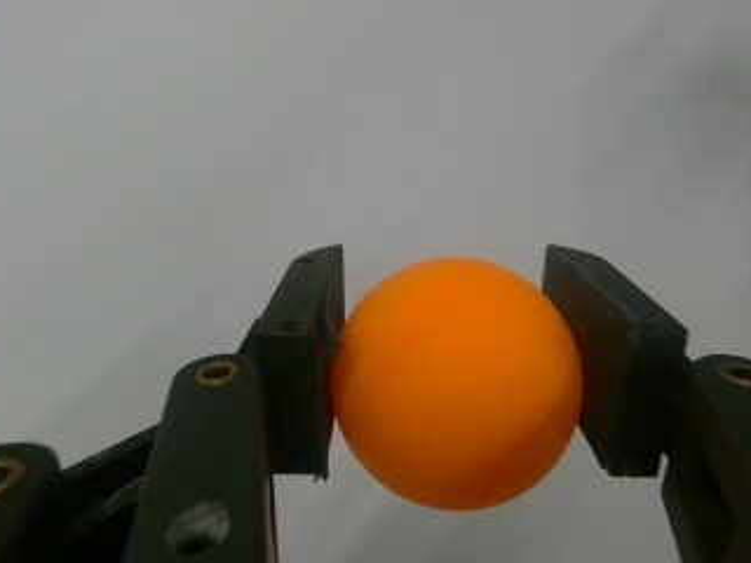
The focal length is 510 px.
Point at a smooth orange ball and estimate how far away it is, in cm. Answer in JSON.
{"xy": [458, 369], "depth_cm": 7.9}
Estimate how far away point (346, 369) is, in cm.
8.7
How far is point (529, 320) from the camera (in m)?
0.085
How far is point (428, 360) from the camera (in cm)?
8.0
